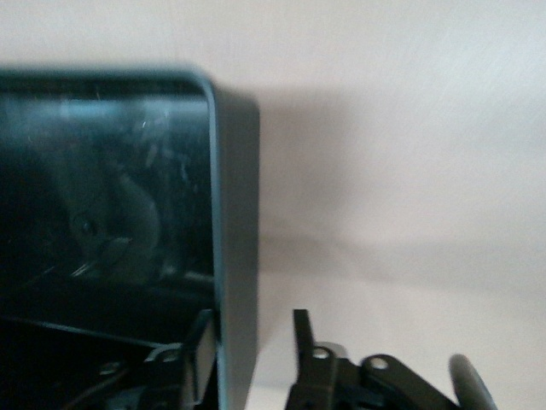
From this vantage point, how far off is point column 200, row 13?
That's 21.8 cm.
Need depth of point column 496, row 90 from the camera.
19.7 cm, roughly.
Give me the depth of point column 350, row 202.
About 23.4 cm.
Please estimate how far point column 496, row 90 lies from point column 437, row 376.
Just about 21.3 cm.
